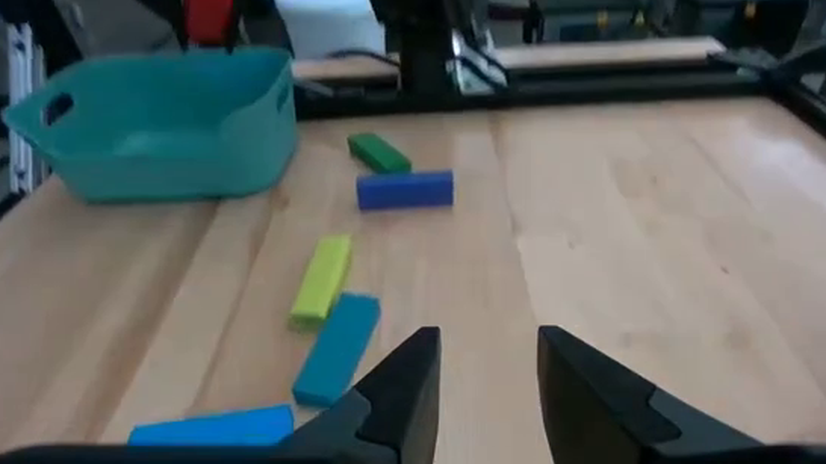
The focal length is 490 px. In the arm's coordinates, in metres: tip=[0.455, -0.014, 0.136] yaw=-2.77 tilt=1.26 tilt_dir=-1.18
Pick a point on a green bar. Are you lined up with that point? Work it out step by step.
Green bar: pixel (378, 153)
Where the gripper would land if lowered straight down: below the image
Gap right in the image ≈ -0.074 m
Gap up in the image ≈ 0.324 m
Image right, in the arm's axes = (cos(yaw), sin(yaw)) = (cos(-2.77), sin(-2.77)) = (-0.932, -0.363)
Image up, in the arm's axes = (-sin(yaw), cos(yaw)) = (0.363, -0.932)
Move = gap right × image right + gap up × image up = -0.074 × (-0.932, -0.363) + 0.324 × (0.363, -0.932) = (0.187, -0.275) m
New position = tip + move = (0.455, -0.014) + (0.187, -0.275) = (0.642, -0.289) m
Length of the move = √(0.187² + (-0.275)²) = 0.333 m
Lined up (within 0.02 m)? 0.333 ≥ 0.02, so no
